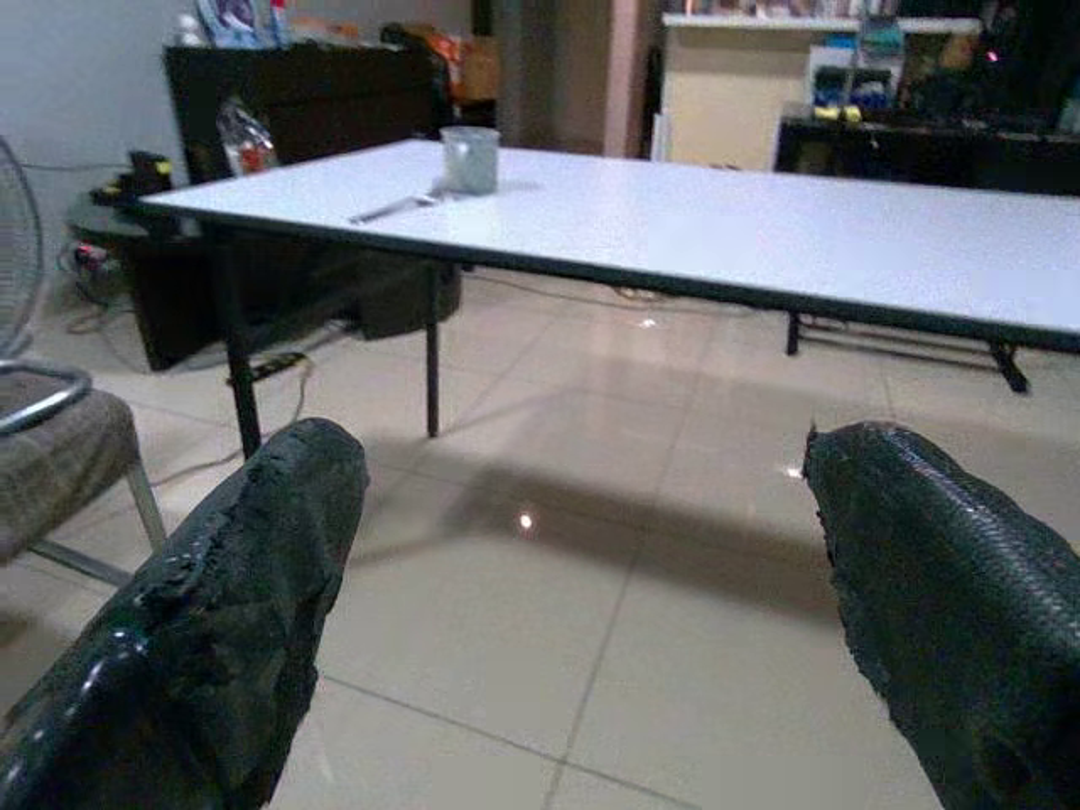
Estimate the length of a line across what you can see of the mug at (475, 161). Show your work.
Actual size ≈ 7.1 cm
Edges: (444, 161), (496, 161)
Apparent size = 496 − 444 = 52 px
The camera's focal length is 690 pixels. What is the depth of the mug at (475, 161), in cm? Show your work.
Distance = focal length × actual size / apparent size = 690 × 7.1 / 52 = 94.2 cm
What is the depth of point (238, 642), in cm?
6.5
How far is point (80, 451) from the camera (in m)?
0.92
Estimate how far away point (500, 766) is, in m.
0.89
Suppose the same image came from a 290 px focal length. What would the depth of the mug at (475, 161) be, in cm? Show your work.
Distance = focal length × actual size / apparent size = 290 × 7.1 / 52 = 39.6 cm
